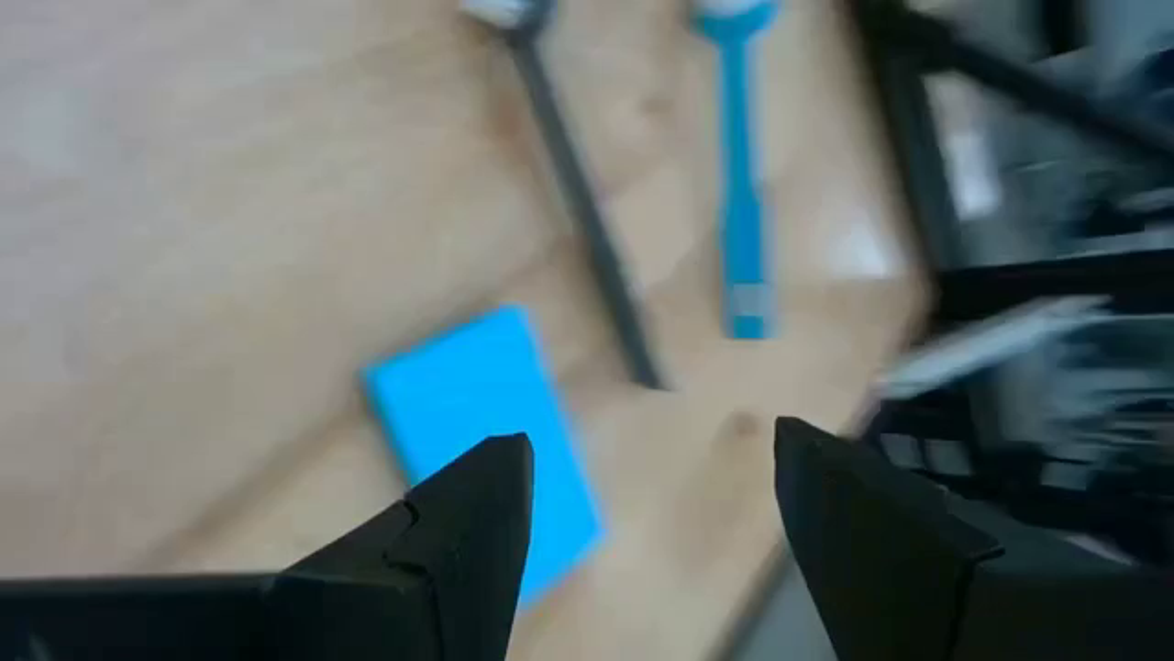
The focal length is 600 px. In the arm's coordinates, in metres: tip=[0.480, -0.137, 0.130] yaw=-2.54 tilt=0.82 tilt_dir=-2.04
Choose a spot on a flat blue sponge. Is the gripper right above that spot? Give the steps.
Flat blue sponge: pixel (466, 393)
Where the gripper would land: (383, 398)
Offset right in the image ≈ 0.029 m
Offset up in the image ≈ 0.000 m
Image right, in the arm's axes = (cos(yaw), sin(yaw)) = (cos(-2.54), sin(-2.54)) = (-0.824, -0.566)
Image up, in the arm's axes = (-sin(yaw), cos(yaw)) = (0.566, -0.824)
Move = offset right * image right + offset up * image up = 0.029 * (-0.824, -0.566) + 0.000 * (0.566, -0.824) = (-0.024, -0.016) m
Goal = tip + move = (0.480, -0.137) + (-0.024, -0.016) = (0.456, -0.153) m
Length of the move = sqrt((-0.024)^2 + (-0.016)^2) = 0.029 m
Lined up (within 0.02 m)? 0.029 >= 0.02, so no
